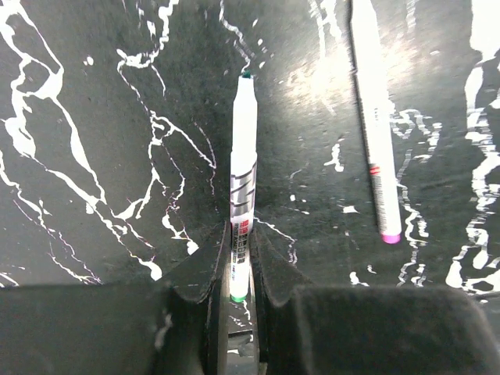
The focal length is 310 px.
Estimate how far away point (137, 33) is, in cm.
12.7
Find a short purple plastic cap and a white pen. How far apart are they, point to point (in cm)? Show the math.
Short purple plastic cap: at (387, 238), depth ≈ 17.3 cm
White pen: at (370, 70), depth ≈ 12.9 cm
Gap across the image ≈ 8.3 cm
Depth gap = 17.3 - 12.9 = 4.4 cm
Distance = √(gap across the image² + depth gap²) = √(8.3² + 4.4²) = 9.4 cm
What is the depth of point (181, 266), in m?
0.092
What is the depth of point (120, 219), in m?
0.180
